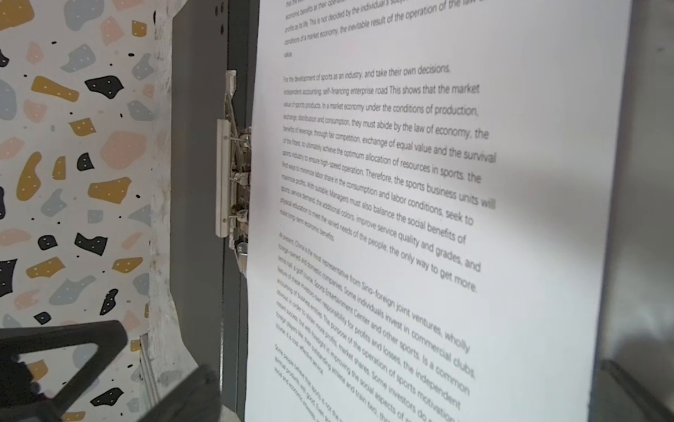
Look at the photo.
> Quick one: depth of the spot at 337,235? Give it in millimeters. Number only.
188
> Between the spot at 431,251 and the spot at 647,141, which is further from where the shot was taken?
spot at 431,251
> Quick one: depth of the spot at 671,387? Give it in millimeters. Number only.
78
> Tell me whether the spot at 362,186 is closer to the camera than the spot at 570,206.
no
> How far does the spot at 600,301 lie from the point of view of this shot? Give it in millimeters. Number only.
89
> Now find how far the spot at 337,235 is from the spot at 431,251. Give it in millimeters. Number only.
62
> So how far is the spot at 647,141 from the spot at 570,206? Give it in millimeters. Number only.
23
